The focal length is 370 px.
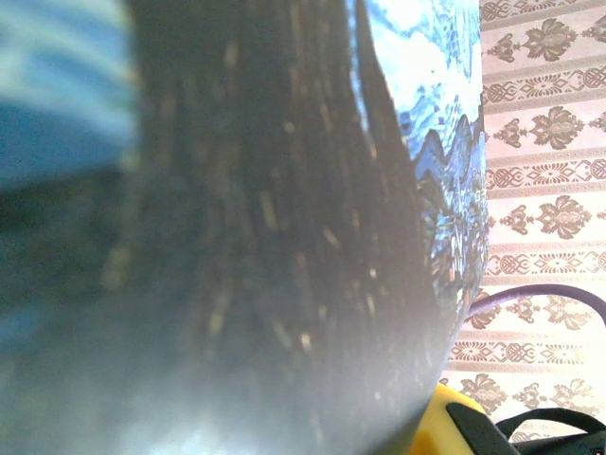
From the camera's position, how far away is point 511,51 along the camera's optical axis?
0.600m

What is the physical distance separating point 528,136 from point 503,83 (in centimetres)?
9.7

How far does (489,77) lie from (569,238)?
0.291m

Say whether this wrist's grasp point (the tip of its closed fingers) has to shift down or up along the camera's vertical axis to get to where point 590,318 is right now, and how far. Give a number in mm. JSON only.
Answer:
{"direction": "down", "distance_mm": 103}

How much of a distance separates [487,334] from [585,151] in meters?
0.325

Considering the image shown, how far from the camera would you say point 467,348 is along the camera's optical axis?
1.992 feet

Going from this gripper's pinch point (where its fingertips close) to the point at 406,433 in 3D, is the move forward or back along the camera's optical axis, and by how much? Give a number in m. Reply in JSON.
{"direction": "back", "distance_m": 0.035}

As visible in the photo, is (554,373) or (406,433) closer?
(406,433)

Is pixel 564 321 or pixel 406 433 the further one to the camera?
pixel 564 321

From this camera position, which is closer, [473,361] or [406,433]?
[406,433]

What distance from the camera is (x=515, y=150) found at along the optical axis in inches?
23.44

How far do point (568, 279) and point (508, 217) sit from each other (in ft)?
0.420

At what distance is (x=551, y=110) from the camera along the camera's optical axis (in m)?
0.581

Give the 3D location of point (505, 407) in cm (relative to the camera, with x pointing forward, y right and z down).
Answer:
(58.9, 32.1, 28.8)

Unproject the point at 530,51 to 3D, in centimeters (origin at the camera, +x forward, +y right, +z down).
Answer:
(59.2, 36.4, -28.6)

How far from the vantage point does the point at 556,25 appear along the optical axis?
0.582 metres

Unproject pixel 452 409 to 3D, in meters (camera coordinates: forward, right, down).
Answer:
(0.061, 0.024, 0.030)

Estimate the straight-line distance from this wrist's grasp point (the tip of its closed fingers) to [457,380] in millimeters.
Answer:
613

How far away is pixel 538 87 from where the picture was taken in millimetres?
587

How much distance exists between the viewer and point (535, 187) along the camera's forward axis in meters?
0.586

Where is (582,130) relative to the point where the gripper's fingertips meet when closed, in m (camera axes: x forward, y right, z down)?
(0.474, 0.428, -0.186)

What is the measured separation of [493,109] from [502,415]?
0.500 metres

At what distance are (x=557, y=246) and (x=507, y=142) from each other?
18.3 centimetres

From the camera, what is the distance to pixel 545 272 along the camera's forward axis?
578mm

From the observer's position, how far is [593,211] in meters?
0.561
